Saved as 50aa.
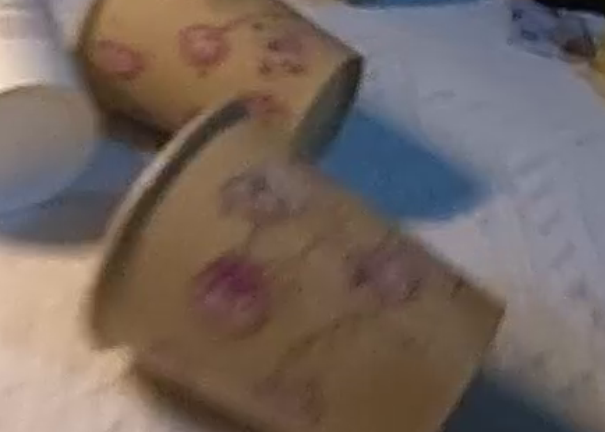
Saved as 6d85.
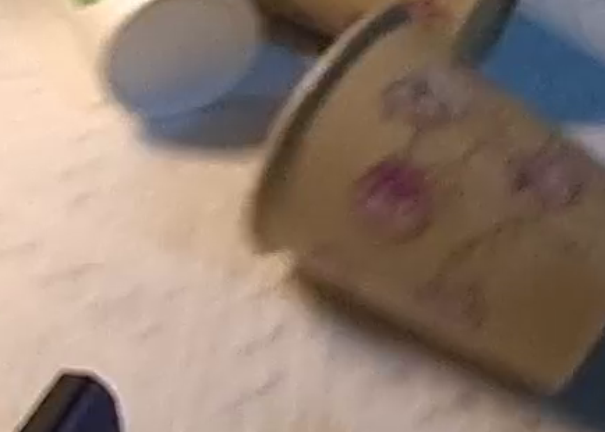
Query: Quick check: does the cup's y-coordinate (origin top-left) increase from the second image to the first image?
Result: yes
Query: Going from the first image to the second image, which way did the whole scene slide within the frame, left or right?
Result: right
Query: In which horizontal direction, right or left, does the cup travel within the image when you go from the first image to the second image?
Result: right
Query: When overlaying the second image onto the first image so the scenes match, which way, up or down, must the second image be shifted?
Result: down
